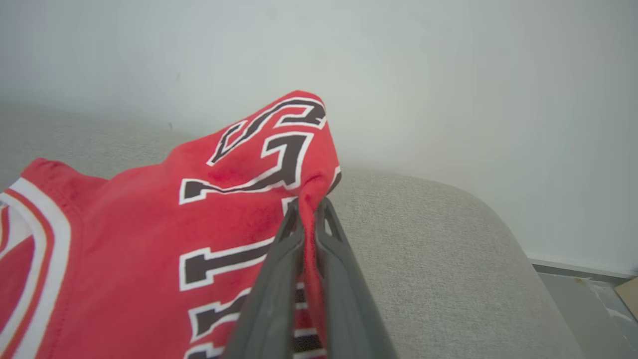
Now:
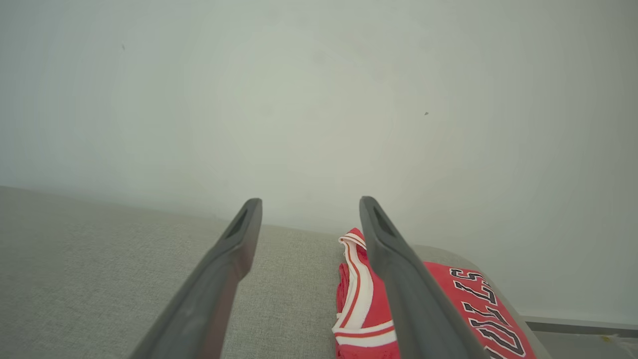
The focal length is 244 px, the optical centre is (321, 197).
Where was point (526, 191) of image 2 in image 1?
[571, 121]
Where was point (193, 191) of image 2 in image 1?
[129, 92]
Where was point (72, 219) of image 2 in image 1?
out of view
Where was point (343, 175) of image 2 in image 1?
[338, 78]
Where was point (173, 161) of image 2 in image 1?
[92, 45]
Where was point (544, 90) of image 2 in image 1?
out of view
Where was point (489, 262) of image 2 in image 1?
[497, 202]
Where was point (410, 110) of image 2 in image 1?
out of view
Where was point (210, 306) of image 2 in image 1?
on the gripper
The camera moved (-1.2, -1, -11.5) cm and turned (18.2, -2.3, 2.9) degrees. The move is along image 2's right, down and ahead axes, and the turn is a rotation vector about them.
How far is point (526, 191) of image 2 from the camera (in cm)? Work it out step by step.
In image 1: (571, 121)
Lens distortion: too large to triangulate
Depth: about 49.8 cm
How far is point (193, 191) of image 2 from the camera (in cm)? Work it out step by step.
In image 1: (129, 92)
Lens distortion: too large to triangulate
Depth: about 52.9 cm
